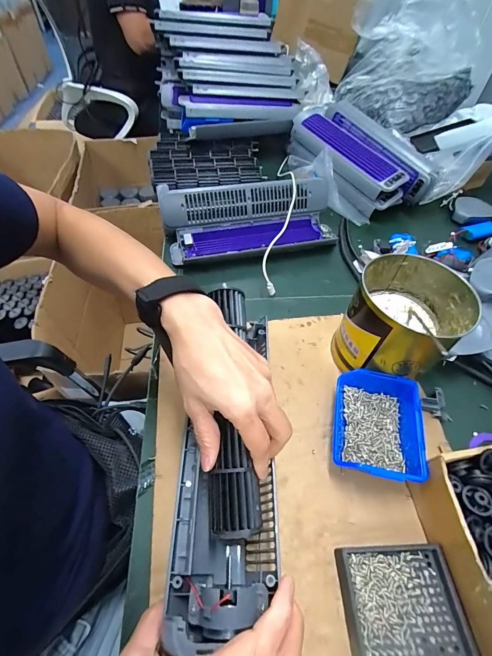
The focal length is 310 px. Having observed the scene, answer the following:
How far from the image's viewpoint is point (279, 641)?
187 mm

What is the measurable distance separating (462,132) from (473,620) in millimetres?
715

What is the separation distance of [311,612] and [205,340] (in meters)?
0.246

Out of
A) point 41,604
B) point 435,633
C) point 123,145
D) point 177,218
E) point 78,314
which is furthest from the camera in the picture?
point 123,145

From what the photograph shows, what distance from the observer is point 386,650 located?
24.1 centimetres

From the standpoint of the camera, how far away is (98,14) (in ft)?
3.472

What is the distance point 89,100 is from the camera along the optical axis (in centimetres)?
111.8

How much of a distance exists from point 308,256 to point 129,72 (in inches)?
42.81

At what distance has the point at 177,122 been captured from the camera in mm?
790

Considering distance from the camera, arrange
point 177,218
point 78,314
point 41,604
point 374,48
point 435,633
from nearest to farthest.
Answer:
point 435,633, point 41,604, point 177,218, point 374,48, point 78,314

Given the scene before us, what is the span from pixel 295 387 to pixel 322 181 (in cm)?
36.5

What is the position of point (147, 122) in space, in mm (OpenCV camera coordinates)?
(-377, -787, 1198)

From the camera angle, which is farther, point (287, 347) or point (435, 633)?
point (287, 347)

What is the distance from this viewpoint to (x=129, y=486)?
1.208 feet

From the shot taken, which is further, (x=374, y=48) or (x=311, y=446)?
(x=374, y=48)

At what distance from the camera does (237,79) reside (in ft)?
2.205

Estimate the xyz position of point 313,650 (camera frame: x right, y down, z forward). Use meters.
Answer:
(0.054, 0.258, 0.250)

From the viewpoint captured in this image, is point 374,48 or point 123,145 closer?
point 374,48

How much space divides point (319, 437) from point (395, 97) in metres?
0.716

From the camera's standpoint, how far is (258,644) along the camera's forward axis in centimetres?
18.4

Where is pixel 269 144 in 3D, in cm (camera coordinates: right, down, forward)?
(5.4, -42.5, 72.2)

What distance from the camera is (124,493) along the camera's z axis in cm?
36.8

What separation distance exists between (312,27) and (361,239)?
2.429ft
